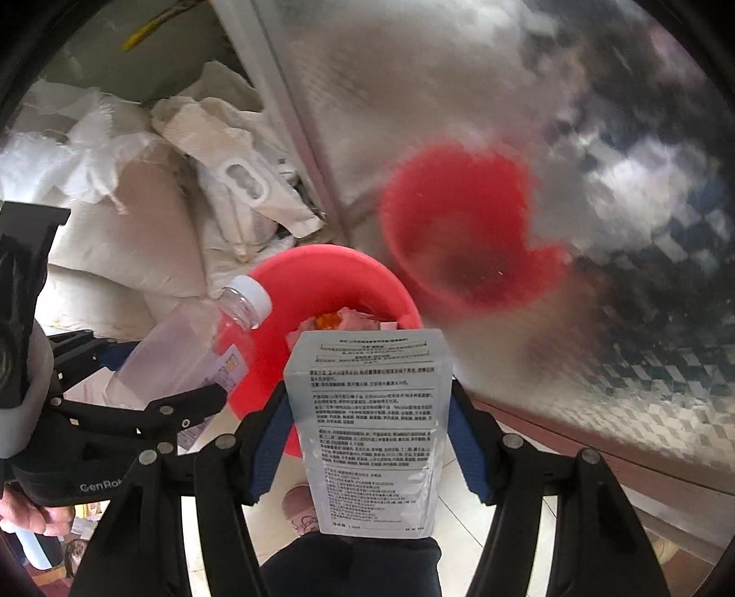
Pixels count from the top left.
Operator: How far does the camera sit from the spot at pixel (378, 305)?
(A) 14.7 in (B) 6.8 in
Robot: A
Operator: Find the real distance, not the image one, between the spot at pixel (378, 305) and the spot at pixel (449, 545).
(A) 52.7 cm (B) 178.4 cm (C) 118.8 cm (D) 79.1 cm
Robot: A
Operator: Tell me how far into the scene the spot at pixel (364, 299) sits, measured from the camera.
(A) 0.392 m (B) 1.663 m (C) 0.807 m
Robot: A
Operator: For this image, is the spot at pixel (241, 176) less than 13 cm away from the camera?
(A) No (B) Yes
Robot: A
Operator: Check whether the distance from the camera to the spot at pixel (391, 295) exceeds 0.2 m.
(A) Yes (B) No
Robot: A
